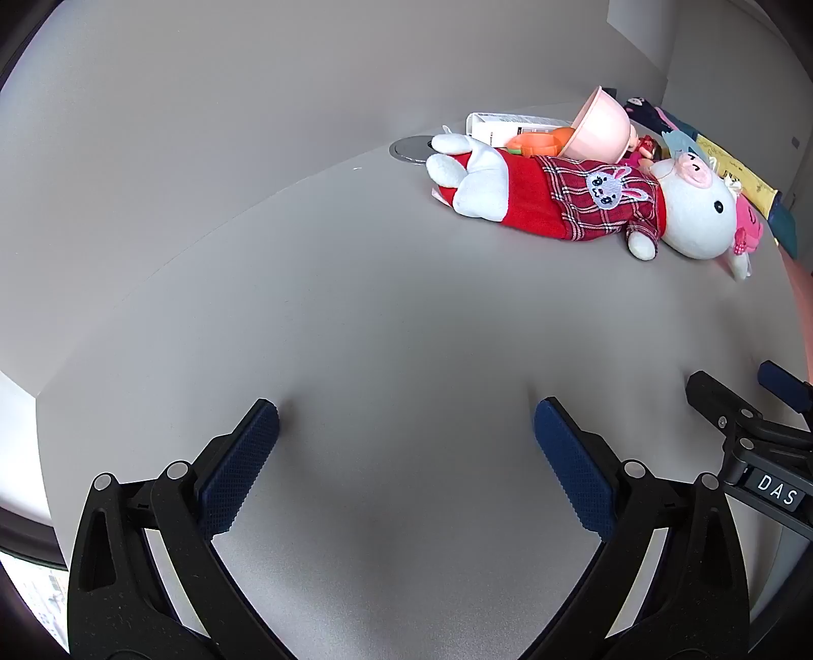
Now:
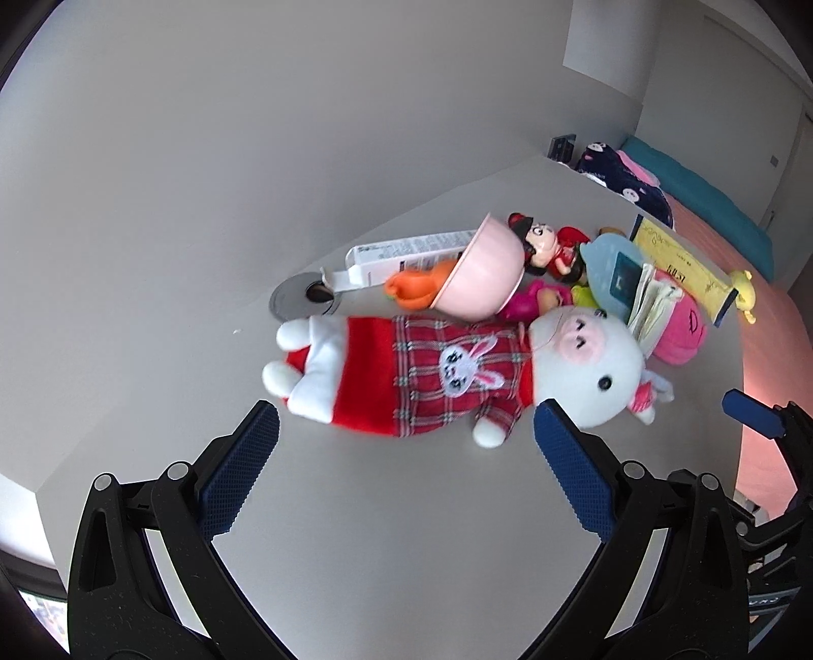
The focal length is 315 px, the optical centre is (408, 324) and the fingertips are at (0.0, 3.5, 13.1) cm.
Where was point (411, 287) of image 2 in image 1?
[536, 140]
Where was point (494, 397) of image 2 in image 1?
[641, 211]
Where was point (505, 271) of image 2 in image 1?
[618, 129]
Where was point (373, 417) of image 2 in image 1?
[545, 217]
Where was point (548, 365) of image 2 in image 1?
[675, 188]
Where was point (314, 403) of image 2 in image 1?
[487, 195]
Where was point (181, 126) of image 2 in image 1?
out of view
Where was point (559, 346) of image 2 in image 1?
[681, 171]
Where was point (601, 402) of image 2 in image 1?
[718, 224]
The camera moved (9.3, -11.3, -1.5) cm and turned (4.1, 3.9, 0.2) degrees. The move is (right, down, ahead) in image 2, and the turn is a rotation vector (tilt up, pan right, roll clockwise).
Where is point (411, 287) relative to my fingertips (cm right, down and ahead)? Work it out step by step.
In image 1: (536, 140)
Lens distortion: too large to triangulate
Depth by eye ≈ 25.6 cm
Right of the camera = (x - centre x) · depth / focal length = (411 - 408) · 25.6 / 315 = 0.2 cm
Down from the camera = (y - centre y) · depth / focal length = (287 - 324) · 25.6 / 315 = -3.0 cm
From the fingertips = (right, down, depth) - fingertips = (0.2, -3.0, 25.6) - (0.0, 3.5, 13.1) = (0.2, -6.5, 12.5) cm
Between the fingers? no
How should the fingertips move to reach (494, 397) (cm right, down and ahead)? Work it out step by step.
In image 1: (641, 211)
Lens distortion: too large to triangulate
Depth by eye ≈ 20.0 cm
Right of the camera ≈ 5.7 cm
Down from the camera ≈ 4.9 cm
From the fingertips = (right, down, depth) - fingertips = (5.7, 4.9, 20.0) - (0.0, 3.5, 13.1) = (5.7, 1.4, 6.9) cm
Between the fingers? no
